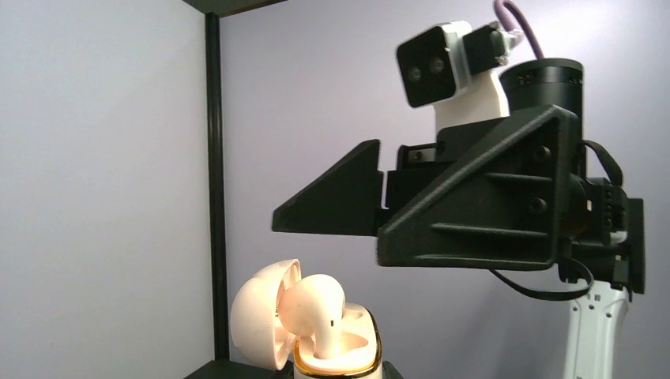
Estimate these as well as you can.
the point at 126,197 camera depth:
27.1 in
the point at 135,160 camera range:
27.9 in
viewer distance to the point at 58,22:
22.6 in
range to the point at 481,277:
27.0 in
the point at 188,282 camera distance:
33.1 in
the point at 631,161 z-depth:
23.2 in
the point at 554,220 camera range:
5.1 in
